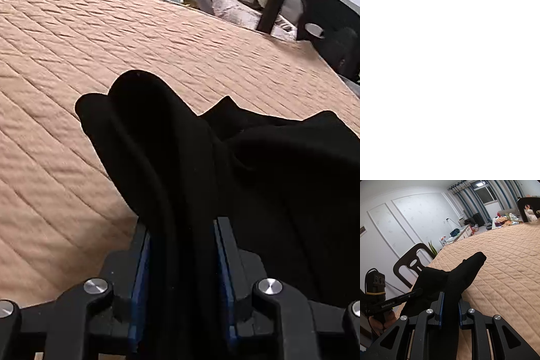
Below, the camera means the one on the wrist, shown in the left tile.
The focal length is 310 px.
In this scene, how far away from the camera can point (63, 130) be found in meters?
0.237

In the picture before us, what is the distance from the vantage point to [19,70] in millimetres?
256

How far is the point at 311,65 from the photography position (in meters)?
0.654

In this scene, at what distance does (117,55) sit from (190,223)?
291 mm

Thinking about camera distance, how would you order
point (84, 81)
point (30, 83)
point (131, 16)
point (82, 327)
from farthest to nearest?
1. point (131, 16)
2. point (84, 81)
3. point (30, 83)
4. point (82, 327)

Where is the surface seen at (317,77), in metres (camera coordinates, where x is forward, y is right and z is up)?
(0.612, 0.302, 0.217)

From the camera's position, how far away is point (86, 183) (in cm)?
21.7

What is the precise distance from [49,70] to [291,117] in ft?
1.066

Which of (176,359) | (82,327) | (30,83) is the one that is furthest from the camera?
(30,83)

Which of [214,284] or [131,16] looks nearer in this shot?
[214,284]

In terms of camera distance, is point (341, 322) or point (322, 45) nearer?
point (341, 322)

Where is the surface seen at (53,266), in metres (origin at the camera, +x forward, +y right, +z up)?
(0.171, -0.074, -0.053)

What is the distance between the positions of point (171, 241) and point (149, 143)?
0.041 meters

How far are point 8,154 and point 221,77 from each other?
0.983ft

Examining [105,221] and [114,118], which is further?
[105,221]

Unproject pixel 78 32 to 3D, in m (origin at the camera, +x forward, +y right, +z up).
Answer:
(0.340, -0.126, 0.178)

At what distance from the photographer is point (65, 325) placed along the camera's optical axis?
66 mm

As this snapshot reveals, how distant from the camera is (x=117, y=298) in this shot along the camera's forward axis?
0.256 feet

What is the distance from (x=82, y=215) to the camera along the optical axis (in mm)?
201

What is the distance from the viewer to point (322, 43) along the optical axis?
0.752m

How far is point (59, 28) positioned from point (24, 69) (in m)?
0.106

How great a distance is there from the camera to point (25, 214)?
0.182 metres

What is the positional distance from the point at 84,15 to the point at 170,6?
0.215m
